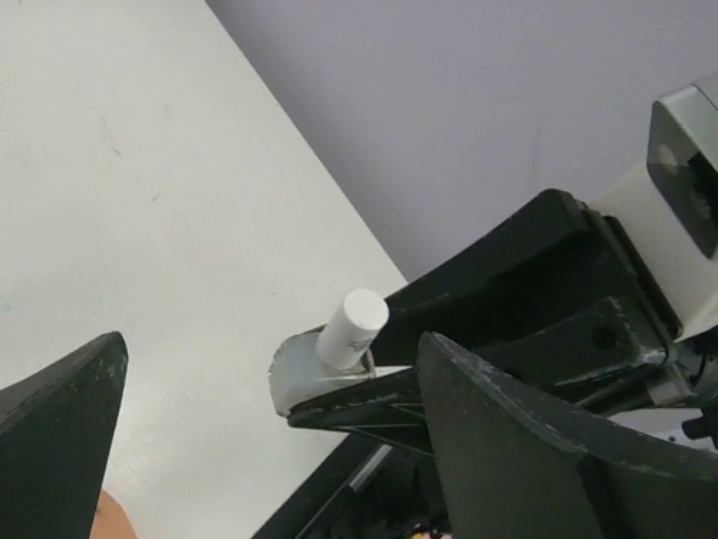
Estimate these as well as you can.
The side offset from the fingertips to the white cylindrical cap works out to 0.029 metres to the right.
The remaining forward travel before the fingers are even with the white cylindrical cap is 0.026 metres.
